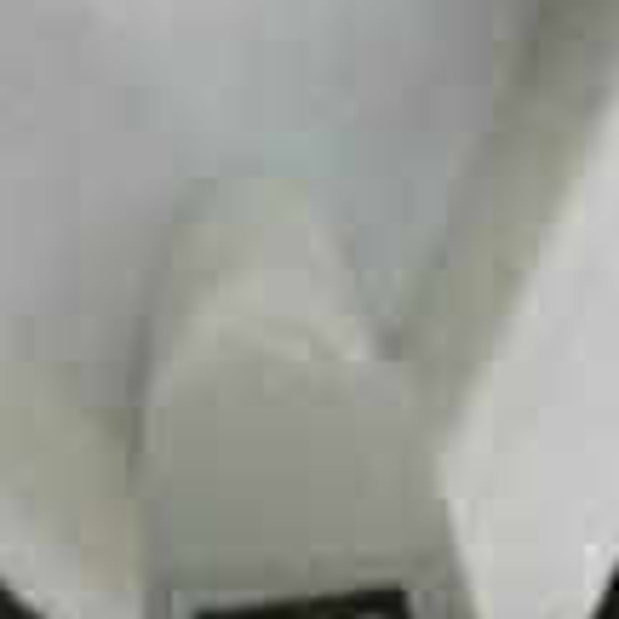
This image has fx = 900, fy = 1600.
the spot at pixel <128, 404> distance to camera - 14.2 centimetres.
depth reading for the spot at pixel <616, 392> - 12.3 centimetres.
camera range to the spot at pixel <54, 300> - 13.7 centimetres.
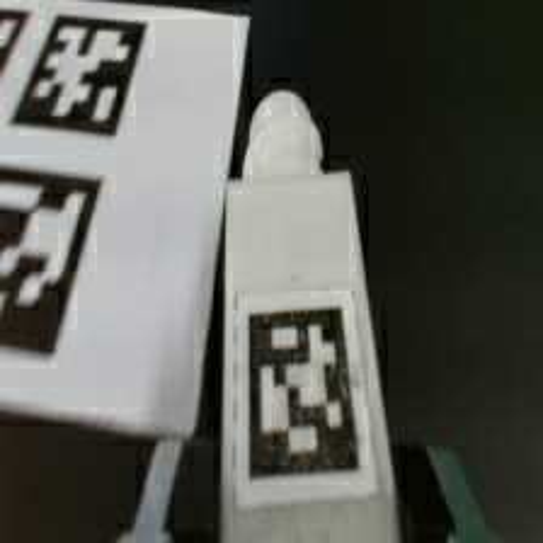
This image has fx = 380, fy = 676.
the spot at pixel <444, 299> distance to camera - 13.6 centimetres.
depth reading for the spot at pixel <93, 185> - 15.2 centimetres.
camera range to the spot at pixel <435, 304> - 13.5 centimetres.
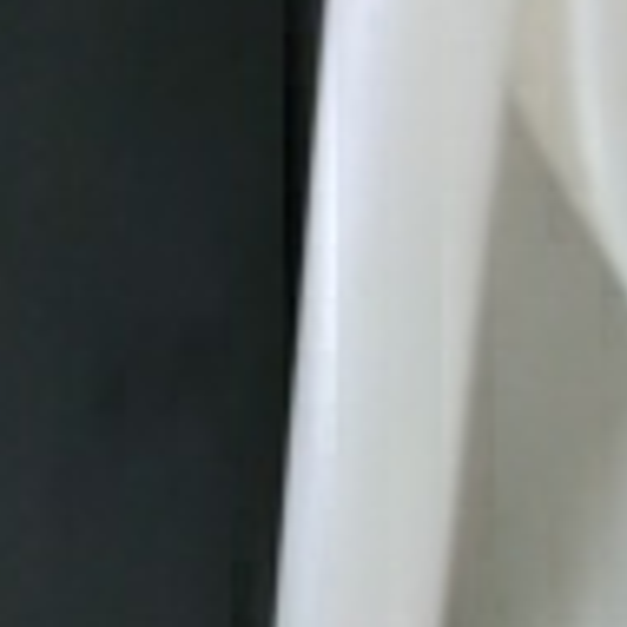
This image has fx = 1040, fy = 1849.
the spot at pixel <201, 518> distance to camera - 11.6 centimetres.
depth reading for the spot at pixel <135, 234> - 11.0 centimetres.
camera range to the spot at pixel <49, 135> - 10.9 centimetres.
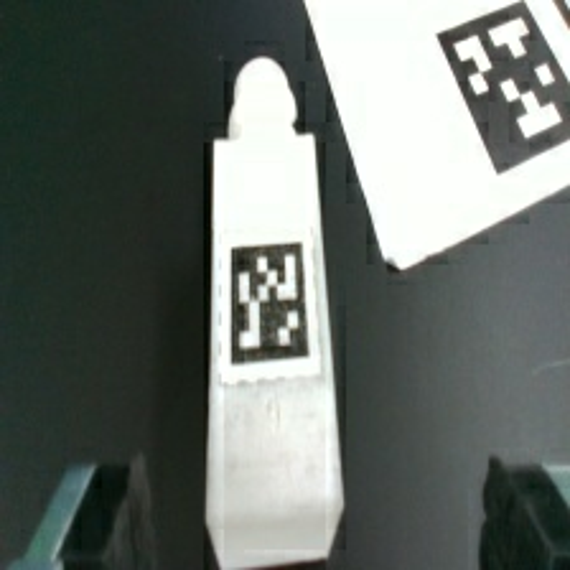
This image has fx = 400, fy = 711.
the spot at pixel <263, 72> distance to camera - 13.4 centimetres.
depth reading for the spot at pixel <123, 138> - 15.7 centimetres.
camera range to the spot at pixel <291, 502> - 8.9 centimetres.
